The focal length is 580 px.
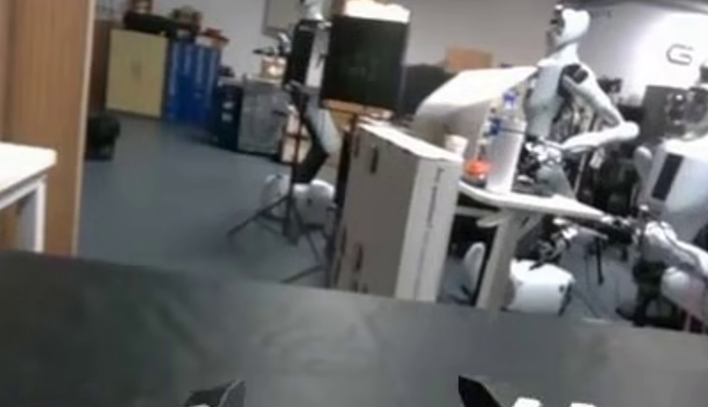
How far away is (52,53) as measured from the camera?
1980 millimetres

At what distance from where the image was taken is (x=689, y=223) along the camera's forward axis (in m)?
1.995

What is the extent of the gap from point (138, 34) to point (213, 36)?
894 millimetres

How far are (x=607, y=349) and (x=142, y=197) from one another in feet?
12.109

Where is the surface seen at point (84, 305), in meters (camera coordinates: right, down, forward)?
(-0.244, 0.092, 0.509)

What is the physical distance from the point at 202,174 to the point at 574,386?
185.06 inches

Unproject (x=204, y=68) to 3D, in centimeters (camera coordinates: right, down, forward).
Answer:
(-176.9, -158.3, 692.1)

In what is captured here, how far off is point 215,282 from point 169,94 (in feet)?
22.596

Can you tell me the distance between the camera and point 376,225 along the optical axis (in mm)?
1651

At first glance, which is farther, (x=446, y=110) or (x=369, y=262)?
(x=446, y=110)

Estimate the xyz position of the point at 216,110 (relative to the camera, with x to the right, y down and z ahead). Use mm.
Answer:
(-1624, -1085, 6897)

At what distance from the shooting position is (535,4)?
646.6 centimetres

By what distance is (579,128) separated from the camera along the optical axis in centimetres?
299.3

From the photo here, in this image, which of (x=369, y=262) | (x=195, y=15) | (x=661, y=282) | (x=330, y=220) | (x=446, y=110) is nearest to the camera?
(x=369, y=262)

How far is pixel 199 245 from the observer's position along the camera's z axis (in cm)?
318.0

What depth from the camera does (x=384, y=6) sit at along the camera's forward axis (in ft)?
21.392

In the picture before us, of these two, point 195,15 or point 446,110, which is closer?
point 446,110

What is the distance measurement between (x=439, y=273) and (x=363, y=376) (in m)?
0.983

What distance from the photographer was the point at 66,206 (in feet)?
6.512

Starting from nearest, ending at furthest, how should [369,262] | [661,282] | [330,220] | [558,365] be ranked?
[558,365] → [369,262] → [661,282] → [330,220]

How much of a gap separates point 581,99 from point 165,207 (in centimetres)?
254.2

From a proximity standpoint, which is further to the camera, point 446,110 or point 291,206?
point 291,206

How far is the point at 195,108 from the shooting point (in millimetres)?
7034
